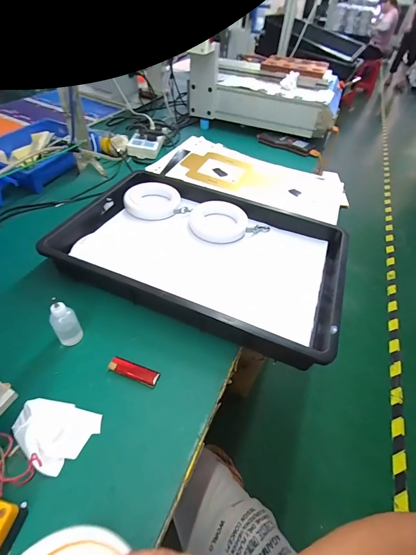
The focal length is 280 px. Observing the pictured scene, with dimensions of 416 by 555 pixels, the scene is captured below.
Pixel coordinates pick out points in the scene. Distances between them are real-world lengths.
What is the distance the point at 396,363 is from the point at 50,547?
64.24 inches

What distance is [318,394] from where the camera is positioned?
3.908 ft

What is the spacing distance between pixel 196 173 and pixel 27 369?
690 mm

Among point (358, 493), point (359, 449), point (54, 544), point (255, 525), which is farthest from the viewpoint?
point (359, 449)

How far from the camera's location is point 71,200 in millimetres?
757

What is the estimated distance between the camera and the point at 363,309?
5.324ft

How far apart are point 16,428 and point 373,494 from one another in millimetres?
1161

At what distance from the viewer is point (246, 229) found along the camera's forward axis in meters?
0.66

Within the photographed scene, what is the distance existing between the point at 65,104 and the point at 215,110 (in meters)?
0.61

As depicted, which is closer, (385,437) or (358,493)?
(358,493)

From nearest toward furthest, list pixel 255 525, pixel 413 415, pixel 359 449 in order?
pixel 255 525 → pixel 359 449 → pixel 413 415

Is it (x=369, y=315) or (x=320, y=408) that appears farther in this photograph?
(x=369, y=315)

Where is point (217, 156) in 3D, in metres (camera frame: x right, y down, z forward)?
(0.032, -0.412, 0.973)

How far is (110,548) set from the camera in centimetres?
24.8

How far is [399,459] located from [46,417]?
131.0 cm

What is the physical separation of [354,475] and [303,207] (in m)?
0.96

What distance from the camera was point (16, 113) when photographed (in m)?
1.04

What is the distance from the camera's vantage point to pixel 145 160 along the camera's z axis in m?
0.95

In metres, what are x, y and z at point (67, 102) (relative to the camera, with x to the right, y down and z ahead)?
(-0.332, -0.414, 0.673)

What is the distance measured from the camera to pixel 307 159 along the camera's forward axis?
107.1cm

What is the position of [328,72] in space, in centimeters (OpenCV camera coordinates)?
(44.9, -76.6, 106.4)

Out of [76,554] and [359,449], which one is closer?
[76,554]

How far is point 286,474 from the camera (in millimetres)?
965
